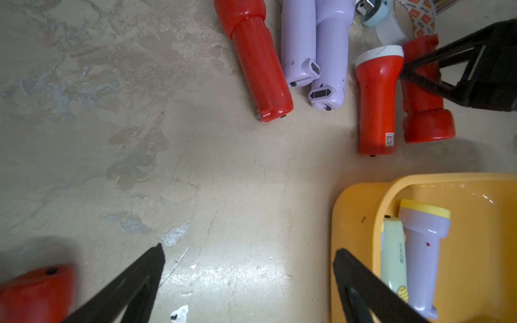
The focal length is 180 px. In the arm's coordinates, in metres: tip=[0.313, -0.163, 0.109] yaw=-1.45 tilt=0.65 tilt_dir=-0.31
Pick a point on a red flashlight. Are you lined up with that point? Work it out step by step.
Red flashlight: pixel (379, 63)
Where the gripper would land if lowered vertically: (223, 220)
Error right in the image ≈ 0.174 m
Error up in the image ≈ 0.163 m
Image right, in the arm's axes = (cos(yaw), sin(yaw)) = (cos(-1.45), sin(-1.45)) = (0.121, -0.993)
Image up, in the arm's axes = (-sin(yaw), cos(yaw)) = (0.993, 0.121)
Move = error right · image right + error up · image up = 0.174 · (0.121, -0.993) + 0.163 · (0.993, 0.121) = (0.183, -0.153) m
Goal = tip + move = (0.313, -0.163) + (0.183, -0.153) = (0.496, -0.316) m
Distance to move = √(0.183² + (-0.153)²) = 0.239 m
Lined up (within 0.02 m)? 0.239 ≥ 0.02, so no
